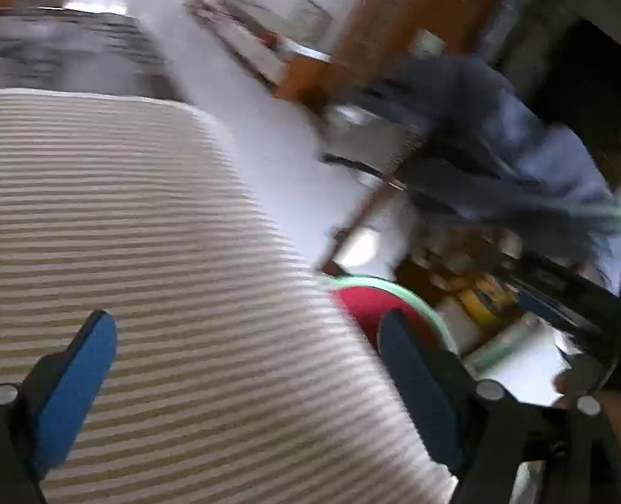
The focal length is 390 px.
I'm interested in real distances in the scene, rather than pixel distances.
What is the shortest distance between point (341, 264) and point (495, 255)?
1.883 ft

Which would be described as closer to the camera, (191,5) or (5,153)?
(5,153)

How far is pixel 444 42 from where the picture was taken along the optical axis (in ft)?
6.33

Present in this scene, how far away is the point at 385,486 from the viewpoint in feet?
0.78

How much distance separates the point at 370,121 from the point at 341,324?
518 mm

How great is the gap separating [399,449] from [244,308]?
167mm

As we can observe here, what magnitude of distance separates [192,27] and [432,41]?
84.53 inches

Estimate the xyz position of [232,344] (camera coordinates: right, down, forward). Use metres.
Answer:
(-0.054, 0.066, 0.265)

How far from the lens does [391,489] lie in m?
0.24

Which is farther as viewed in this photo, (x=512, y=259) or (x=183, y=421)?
(x=512, y=259)

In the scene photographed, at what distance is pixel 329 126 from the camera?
80.5 centimetres

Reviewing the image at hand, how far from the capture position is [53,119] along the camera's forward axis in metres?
0.31

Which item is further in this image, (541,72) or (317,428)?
(541,72)

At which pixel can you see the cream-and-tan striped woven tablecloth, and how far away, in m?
(158, 257), 0.281 m

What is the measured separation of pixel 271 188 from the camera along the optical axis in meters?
1.78

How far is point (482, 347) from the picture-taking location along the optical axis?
0.65m

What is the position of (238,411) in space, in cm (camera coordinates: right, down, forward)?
(-4.3, 10.5, 23.2)

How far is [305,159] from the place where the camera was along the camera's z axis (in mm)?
2117
